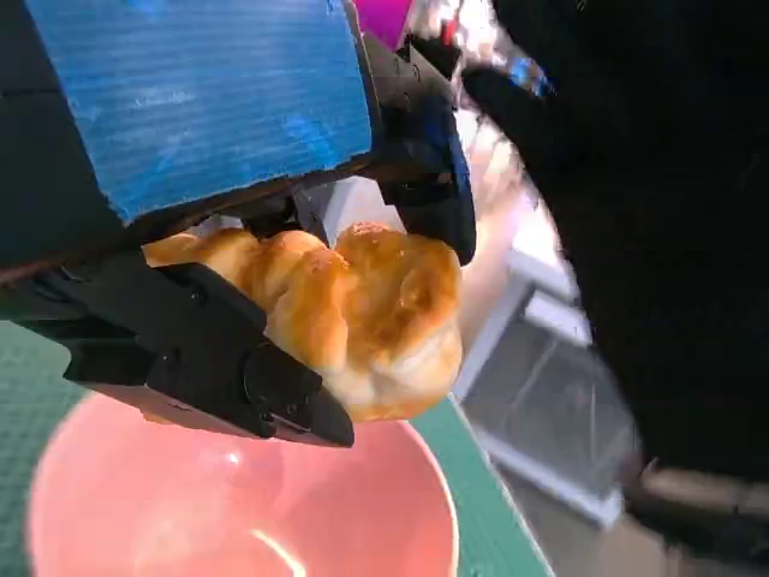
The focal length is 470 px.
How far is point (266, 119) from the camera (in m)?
0.065
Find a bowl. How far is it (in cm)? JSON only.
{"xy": [242, 517], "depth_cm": 29.0}
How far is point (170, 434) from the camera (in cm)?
26.8
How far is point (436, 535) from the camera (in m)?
0.250
